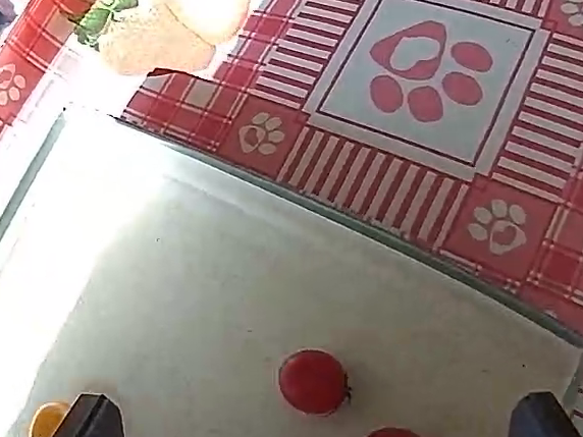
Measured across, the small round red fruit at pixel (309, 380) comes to 2.1 centimeters.
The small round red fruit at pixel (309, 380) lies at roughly 18.5 centimeters from the camera.
